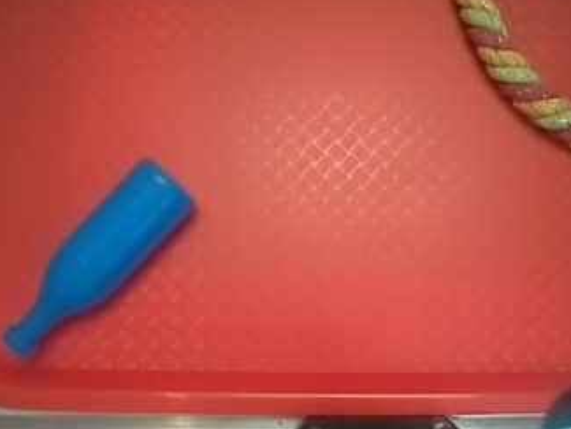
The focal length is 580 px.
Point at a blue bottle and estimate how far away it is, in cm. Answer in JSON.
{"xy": [102, 255], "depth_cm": 27.0}
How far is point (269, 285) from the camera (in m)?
0.295
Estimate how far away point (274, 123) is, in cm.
29.9
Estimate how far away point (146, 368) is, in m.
0.293
